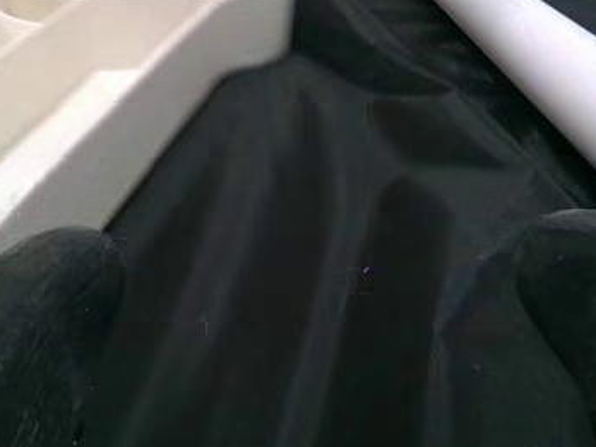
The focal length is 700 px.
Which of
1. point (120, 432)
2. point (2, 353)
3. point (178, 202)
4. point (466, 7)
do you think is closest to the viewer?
point (2, 353)

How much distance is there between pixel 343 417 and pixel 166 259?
5.7 cm

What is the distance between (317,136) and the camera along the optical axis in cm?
21.2

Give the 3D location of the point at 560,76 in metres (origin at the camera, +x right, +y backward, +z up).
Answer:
(0.077, -0.203, 0.043)

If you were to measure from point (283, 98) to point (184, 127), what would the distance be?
38 millimetres

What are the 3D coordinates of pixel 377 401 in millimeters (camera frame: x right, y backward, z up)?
(15, -135, -34)

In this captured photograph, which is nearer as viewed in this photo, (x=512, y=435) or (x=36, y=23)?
(x=512, y=435)

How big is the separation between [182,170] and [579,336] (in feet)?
0.420

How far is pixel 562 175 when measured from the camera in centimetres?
20.2

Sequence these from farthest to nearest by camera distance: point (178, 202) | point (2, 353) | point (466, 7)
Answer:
point (466, 7)
point (178, 202)
point (2, 353)

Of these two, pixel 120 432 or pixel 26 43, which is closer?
pixel 120 432

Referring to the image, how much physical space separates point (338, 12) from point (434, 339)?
6.87 inches

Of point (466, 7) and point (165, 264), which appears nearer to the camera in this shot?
point (165, 264)

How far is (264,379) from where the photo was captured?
137mm

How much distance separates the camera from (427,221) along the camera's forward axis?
18.1 cm

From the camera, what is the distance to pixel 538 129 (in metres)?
0.223

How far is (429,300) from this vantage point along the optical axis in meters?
0.158

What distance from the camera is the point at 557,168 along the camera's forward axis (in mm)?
206

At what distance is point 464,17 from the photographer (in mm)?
258

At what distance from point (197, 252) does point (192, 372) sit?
1.44 inches

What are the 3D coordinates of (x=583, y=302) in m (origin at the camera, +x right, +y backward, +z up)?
(0.035, -0.087, -0.010)

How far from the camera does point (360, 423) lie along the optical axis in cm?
13.1

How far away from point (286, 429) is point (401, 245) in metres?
0.062
